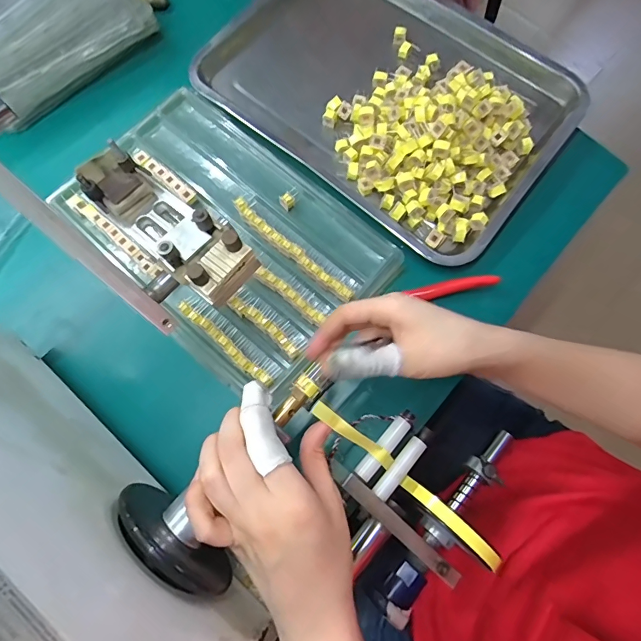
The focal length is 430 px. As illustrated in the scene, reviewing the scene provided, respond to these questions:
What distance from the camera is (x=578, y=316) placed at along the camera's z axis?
1.776 metres

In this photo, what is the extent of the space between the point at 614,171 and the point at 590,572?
0.419 metres

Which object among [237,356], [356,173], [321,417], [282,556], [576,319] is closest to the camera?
[282,556]

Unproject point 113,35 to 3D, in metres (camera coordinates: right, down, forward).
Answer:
(-0.222, -0.307, 0.461)

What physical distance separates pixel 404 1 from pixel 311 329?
41.8cm

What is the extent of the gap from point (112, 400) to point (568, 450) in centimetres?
47.7

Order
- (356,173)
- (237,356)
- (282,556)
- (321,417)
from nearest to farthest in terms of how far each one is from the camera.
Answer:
1. (282,556)
2. (321,417)
3. (237,356)
4. (356,173)

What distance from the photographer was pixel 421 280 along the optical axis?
441mm

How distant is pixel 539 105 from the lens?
489 mm

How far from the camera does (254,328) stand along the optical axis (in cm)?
41.8

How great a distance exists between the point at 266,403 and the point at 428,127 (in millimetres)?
318

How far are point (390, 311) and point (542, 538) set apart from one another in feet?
0.825

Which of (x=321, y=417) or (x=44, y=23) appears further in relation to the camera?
(x=44, y=23)

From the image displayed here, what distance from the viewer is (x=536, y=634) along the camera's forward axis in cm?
28.3

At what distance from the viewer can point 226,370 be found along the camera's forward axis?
40.9cm

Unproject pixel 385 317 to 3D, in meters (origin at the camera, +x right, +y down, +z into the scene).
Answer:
(0.046, -0.002, 0.306)

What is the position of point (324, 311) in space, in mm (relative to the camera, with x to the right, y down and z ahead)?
(4, -9, 430)

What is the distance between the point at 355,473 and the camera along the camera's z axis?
1.043 feet

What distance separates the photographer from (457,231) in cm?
43.0

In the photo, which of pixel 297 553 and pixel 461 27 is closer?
pixel 297 553

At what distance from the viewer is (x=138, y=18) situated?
459mm

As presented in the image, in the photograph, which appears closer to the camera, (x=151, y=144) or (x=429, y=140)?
(x=429, y=140)

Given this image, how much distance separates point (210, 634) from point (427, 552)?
0.537 ft
